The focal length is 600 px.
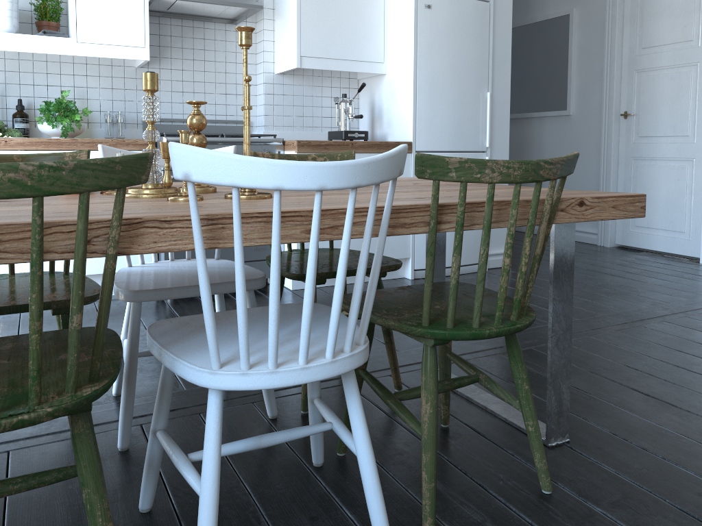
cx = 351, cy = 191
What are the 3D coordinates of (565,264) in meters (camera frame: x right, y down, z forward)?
(0.60, 0.20, 1.68)

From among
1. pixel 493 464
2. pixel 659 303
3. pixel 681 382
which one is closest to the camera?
pixel 493 464

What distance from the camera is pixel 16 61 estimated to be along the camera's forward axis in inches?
137

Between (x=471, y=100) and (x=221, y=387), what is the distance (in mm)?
3206

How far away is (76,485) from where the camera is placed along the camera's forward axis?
1.49 m

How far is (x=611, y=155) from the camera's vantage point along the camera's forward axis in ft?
16.8

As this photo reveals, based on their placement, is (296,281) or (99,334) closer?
(99,334)

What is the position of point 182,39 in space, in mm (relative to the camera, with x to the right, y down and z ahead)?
(-1090, -983, 3909)

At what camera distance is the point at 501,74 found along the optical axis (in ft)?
13.7

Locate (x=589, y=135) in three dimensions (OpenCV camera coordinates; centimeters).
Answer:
(211, -49, 534)

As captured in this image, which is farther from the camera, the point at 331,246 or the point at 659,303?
the point at 659,303

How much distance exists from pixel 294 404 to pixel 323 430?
63cm

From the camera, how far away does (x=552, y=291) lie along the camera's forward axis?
5.46ft

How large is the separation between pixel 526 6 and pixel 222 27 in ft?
10.9

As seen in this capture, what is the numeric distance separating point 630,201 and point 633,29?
402 cm

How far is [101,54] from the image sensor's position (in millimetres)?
3345

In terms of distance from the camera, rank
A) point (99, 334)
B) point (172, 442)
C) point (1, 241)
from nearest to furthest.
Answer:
point (1, 241), point (99, 334), point (172, 442)

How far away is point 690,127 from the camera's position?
4588mm

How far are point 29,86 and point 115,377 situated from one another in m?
3.03

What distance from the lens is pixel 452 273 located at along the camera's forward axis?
4.22 feet

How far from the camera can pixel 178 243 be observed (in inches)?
40.6

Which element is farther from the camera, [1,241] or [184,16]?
[184,16]

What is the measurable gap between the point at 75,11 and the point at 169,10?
0.64 meters
